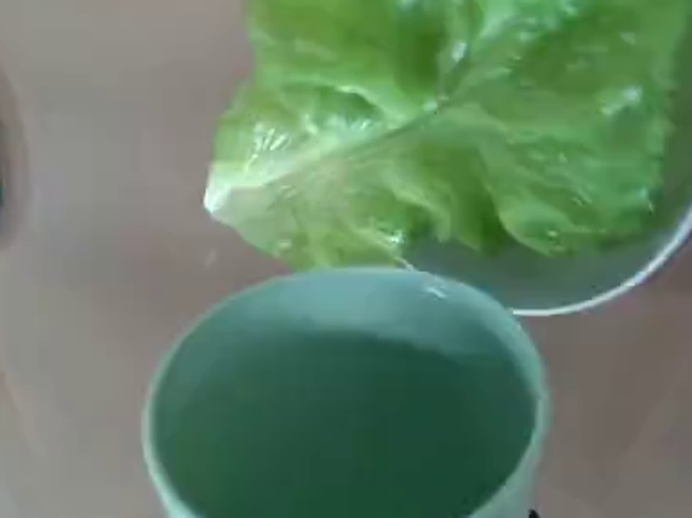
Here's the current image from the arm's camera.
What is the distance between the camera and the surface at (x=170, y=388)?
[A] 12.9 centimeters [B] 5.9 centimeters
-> [A] 12.9 centimeters
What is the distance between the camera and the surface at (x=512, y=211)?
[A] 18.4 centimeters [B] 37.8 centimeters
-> [A] 18.4 centimeters
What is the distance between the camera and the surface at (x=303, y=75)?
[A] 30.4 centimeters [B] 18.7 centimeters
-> [B] 18.7 centimeters
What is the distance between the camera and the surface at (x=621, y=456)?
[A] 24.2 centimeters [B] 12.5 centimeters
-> [A] 24.2 centimeters
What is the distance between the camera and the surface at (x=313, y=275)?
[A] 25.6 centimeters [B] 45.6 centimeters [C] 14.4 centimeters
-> [C] 14.4 centimeters
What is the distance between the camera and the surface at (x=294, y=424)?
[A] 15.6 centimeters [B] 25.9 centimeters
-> [A] 15.6 centimeters
